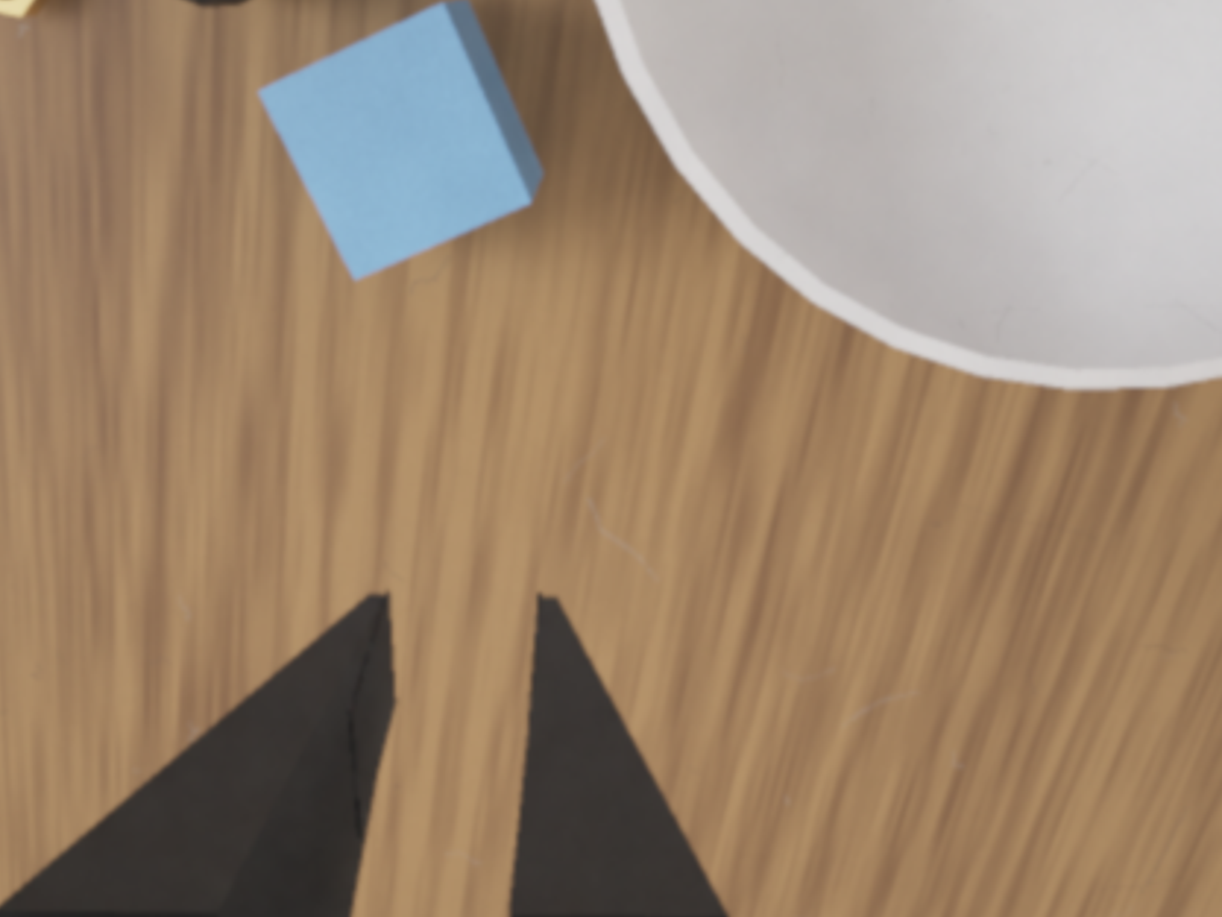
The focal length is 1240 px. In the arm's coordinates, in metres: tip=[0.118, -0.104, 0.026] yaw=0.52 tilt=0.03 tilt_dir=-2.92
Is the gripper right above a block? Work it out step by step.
Block: at (405, 139)
Going straight down, the gripper lands at: (518, 425)
Offset right in the picture ≈ -0.015 m
Offset up in the picture ≈ 0.059 m
Picture right, in the arm's axes = (cos(yaw), sin(yaw)) = (cos(0.52), sin(0.52)) = (0.868, 0.497)
Picture up, in the arm's axes = (-sin(yaw), cos(yaw)) = (-0.497, 0.868)
Move = offset right * picture right + offset up * picture up = -0.015 * (0.868, 0.497) + 0.059 * (-0.497, 0.868) = (-0.042, 0.044) m
Target = tip + move = (0.118, -0.104) + (-0.042, 0.044) = (0.076, -0.060) m
Length of the move = sqrt((-0.042)^2 + 0.044^2) = 0.061 m
Lined up (within 0.02 m)? 0.061 >= 0.02, so no
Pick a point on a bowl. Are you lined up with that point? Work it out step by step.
Bowl: at (1027, 19)
Going straight down, the gripper lands at: (518, 425)
Offset right in the picture ≈ 0.089 m
Offset up in the picture ≈ 0.078 m
Picture right, in the arm's axes = (cos(yaw), sin(yaw)) = (cos(0.52), sin(0.52)) = (0.868, 0.497)
Picture up, in the arm's axes = (-sin(yaw), cos(yaw)) = (-0.497, 0.868)
Move = offset right * picture right + offset up * picture up = 0.089 * (0.868, 0.497) + 0.078 * (-0.497, 0.868) = (0.038, 0.112) m
Target = tip + move = (0.118, -0.104) + (0.038, 0.112) = (0.156, 0.008) m
Length of the move = sqrt(0.038^2 + 0.112^2) = 0.118 m
Lined up (within 0.02 m)? 0.118 >= 0.02, so no
